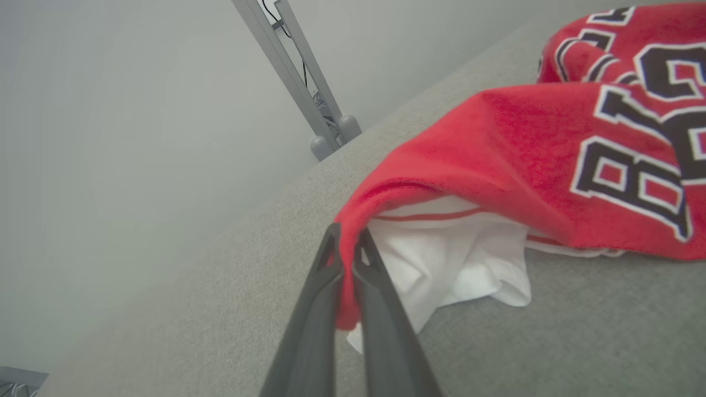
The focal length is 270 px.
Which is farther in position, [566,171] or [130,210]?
[130,210]

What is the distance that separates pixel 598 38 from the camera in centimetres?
14.1

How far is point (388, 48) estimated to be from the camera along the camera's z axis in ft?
1.728

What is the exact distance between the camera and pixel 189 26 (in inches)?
14.92

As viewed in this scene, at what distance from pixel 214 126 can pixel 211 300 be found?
1.137ft

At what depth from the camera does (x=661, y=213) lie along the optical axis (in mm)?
106

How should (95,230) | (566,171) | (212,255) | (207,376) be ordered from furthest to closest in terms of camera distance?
(95,230), (212,255), (207,376), (566,171)

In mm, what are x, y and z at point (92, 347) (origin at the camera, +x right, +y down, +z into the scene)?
(-266, 159, 264)

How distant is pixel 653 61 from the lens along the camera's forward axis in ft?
0.435

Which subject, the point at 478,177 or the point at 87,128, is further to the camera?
the point at 87,128

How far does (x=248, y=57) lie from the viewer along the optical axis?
434 millimetres

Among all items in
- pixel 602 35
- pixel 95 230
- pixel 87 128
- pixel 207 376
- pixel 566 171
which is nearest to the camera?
pixel 566 171

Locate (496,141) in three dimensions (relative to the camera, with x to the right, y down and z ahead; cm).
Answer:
(5.6, -1.9, 10.6)

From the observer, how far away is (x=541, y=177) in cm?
11.5

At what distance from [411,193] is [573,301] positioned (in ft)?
0.351

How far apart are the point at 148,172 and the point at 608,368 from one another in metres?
0.605

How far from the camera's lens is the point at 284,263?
0.219 meters

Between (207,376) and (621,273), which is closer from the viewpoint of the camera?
(621,273)

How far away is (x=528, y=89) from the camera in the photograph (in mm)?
109

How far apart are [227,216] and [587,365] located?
0.617m

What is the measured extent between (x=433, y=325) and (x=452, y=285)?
1.08 inches

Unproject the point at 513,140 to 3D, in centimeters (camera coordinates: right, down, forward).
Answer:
(6.6, -2.1, 11.3)

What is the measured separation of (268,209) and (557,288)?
0.792 ft
